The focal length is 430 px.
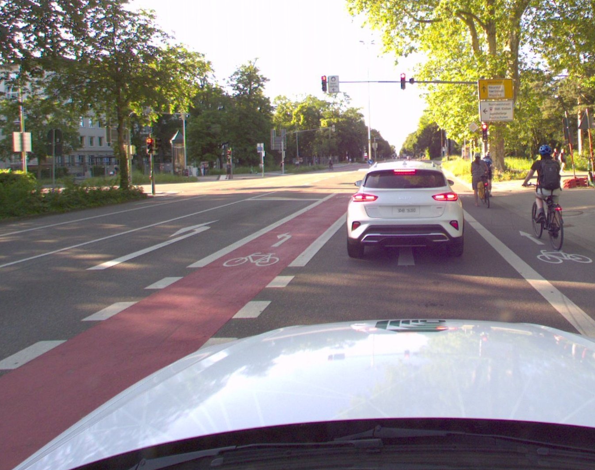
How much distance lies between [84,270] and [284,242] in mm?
2992

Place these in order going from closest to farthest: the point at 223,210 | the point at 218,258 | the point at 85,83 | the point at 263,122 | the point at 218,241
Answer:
the point at 218,258, the point at 218,241, the point at 223,210, the point at 85,83, the point at 263,122

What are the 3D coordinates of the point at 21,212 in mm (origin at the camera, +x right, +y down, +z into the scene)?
(-8995, -980, 17497)

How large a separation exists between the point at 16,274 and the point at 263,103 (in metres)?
62.4

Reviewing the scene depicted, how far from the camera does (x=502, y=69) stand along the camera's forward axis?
2276 centimetres

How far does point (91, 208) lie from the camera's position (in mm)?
19897

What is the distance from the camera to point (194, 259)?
751 centimetres

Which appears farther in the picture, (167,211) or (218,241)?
(167,211)

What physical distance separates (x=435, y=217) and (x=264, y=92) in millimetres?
78903

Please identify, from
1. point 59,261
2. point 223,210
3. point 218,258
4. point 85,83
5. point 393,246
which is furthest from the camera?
point 85,83

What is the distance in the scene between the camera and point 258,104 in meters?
65.9

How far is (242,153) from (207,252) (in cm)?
5823

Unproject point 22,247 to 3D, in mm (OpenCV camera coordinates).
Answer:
(-4978, 107, 9879)

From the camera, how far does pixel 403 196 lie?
6038 millimetres

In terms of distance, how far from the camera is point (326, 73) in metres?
22.1

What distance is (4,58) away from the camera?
17222mm

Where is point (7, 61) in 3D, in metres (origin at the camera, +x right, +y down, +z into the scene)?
(-8.27, -5.17, 14.46)

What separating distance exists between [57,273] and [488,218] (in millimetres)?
8380

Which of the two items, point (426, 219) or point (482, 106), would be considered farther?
point (482, 106)

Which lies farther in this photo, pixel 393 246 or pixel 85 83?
pixel 85 83

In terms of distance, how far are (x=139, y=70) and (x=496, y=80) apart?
1688 cm

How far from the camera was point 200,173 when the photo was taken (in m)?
58.8

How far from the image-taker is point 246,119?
68054mm
